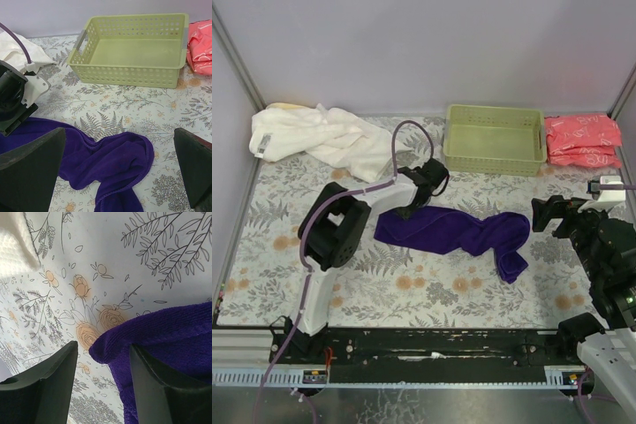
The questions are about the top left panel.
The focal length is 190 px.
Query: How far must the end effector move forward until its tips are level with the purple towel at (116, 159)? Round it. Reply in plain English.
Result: In the gripper's forward direction, the gap from the tips to the purple towel at (116, 159) measures 7 centimetres.
